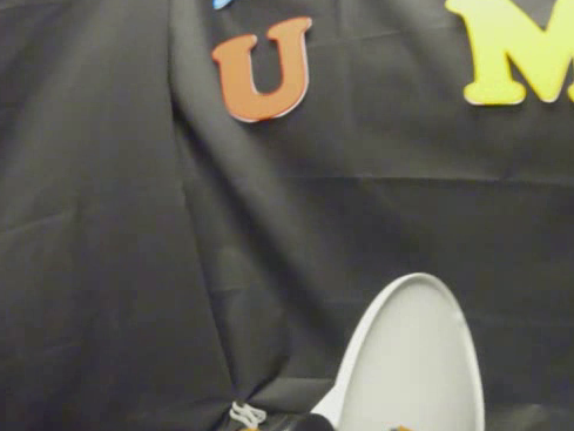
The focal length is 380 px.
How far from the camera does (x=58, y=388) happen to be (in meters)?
0.989

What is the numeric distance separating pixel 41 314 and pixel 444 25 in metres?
1.422

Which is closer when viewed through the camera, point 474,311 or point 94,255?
point 474,311

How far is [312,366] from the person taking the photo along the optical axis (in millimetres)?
1241

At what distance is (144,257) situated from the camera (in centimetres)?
113.3

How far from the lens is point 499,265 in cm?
79.4

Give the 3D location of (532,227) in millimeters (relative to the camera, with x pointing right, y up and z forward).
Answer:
(552, -6, 733)

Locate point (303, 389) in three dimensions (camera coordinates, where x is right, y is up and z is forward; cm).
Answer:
(4.8, -73.6, 127.0)

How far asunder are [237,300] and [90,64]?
3.395 feet

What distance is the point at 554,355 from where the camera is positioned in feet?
2.424

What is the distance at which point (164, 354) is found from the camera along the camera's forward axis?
1.176 metres

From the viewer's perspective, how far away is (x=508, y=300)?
79.3 centimetres

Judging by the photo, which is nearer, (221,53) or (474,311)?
(474,311)

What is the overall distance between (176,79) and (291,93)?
40.5cm

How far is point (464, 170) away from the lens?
79.8cm

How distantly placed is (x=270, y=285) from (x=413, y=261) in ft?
1.693

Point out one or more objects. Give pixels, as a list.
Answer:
- lid [413,357]

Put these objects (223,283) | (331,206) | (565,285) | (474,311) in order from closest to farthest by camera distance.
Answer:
(565,285) → (474,311) → (331,206) → (223,283)
